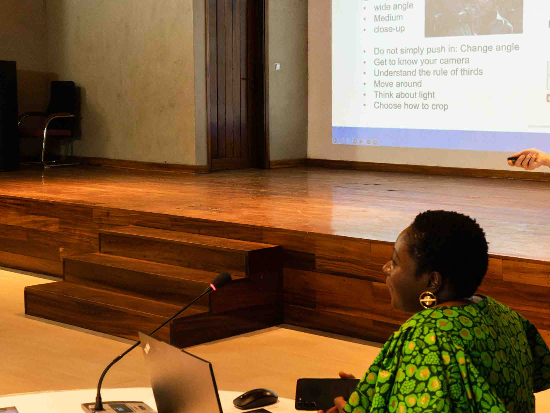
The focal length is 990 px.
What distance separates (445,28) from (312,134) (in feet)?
6.52

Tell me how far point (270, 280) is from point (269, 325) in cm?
25

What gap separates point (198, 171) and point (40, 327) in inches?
161

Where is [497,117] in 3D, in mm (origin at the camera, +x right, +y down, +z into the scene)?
(1968, -781, 8632)

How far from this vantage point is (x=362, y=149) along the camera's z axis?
9.84 m

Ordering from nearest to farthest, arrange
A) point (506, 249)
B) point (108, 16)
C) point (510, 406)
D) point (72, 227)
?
point (510, 406), point (506, 249), point (72, 227), point (108, 16)

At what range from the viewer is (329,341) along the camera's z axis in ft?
16.9

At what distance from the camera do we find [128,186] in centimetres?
831

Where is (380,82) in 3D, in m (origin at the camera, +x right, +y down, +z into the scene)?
(1.02, -1.19, 9.54)

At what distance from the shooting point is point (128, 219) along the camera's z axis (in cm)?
669

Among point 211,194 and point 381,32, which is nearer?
point 211,194

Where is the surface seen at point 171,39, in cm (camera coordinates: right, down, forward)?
(-97, -158, 954)

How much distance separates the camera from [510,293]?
4.63 meters

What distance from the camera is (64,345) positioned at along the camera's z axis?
16.8ft

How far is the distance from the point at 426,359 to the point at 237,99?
836cm

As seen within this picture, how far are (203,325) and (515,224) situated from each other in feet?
6.65

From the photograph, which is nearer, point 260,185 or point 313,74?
point 260,185

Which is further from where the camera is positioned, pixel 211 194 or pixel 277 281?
pixel 211 194

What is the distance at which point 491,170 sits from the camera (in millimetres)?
8795

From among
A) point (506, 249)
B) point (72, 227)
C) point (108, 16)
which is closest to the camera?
point (506, 249)

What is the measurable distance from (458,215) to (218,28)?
790cm

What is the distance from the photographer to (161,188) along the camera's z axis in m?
8.17

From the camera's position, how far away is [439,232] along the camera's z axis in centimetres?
188
